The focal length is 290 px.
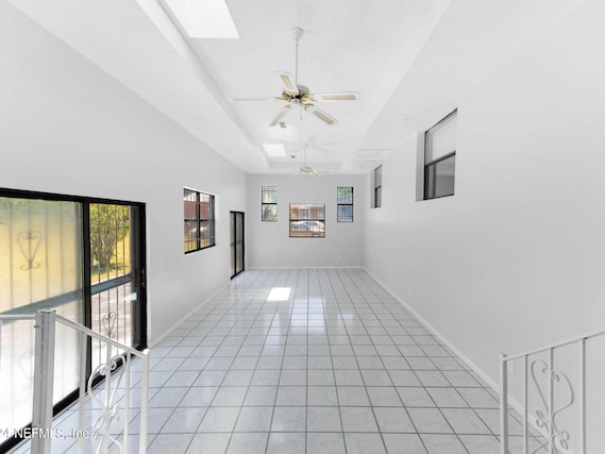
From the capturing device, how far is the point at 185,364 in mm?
3357

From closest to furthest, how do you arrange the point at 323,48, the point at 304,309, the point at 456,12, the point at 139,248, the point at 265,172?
the point at 456,12, the point at 323,48, the point at 139,248, the point at 304,309, the point at 265,172

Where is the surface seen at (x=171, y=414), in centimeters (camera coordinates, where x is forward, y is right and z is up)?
(251, -110, -159)

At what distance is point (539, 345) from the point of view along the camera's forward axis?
6.96ft

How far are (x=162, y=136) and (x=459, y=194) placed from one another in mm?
3791

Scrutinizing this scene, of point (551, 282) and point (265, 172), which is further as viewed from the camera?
point (265, 172)

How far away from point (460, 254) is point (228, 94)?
11.3 ft

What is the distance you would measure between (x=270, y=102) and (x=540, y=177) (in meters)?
3.19

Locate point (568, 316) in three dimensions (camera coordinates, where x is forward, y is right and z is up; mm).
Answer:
(1922, 1816, -608)

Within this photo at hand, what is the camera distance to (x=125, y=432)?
164cm

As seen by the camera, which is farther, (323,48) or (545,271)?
(323,48)

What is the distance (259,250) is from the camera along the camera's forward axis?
950cm

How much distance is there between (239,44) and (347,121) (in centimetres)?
244

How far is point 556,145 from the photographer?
198 centimetres

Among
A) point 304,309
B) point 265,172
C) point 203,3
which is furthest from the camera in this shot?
point 265,172

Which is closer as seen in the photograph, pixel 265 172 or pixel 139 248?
pixel 139 248

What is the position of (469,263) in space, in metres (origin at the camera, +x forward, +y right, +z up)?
(3.10, 1.82, -0.39)

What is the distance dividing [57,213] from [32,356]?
1.11 m

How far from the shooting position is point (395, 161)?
5889 mm

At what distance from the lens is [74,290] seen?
105 inches

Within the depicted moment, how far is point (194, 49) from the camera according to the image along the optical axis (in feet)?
9.09

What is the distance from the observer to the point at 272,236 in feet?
31.1

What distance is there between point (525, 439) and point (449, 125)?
137 inches
